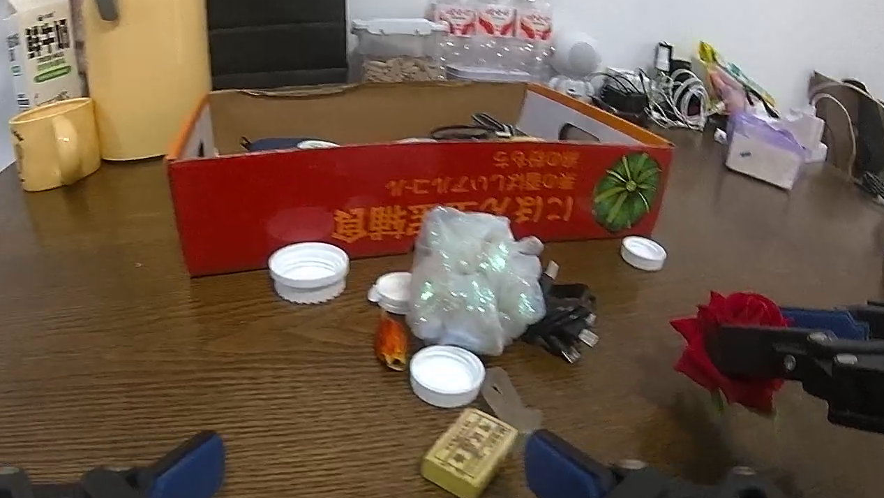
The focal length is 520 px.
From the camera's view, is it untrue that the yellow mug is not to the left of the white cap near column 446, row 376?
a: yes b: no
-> a
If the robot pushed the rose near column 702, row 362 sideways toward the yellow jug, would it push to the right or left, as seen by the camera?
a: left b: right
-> a
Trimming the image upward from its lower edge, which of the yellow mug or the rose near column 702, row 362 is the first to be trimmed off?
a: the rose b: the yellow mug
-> a
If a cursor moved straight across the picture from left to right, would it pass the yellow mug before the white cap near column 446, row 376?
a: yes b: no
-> a
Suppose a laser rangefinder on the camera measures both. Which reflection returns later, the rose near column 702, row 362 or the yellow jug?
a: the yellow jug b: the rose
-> a
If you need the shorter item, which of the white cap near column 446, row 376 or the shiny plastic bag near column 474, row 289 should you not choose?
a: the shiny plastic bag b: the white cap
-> a
